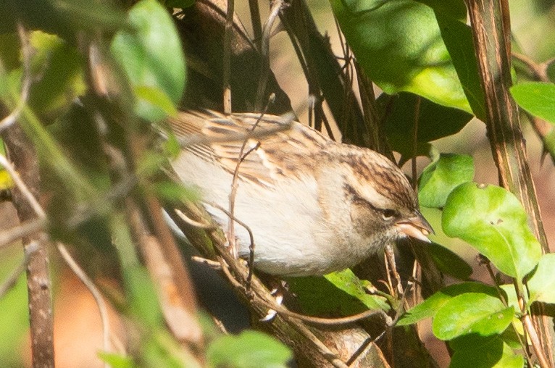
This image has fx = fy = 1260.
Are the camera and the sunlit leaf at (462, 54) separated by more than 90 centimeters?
no
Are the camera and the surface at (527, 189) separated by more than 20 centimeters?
yes
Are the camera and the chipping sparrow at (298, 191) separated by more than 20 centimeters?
yes
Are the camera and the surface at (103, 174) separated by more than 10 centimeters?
yes
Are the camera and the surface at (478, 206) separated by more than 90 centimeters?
no
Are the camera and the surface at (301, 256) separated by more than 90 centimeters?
no
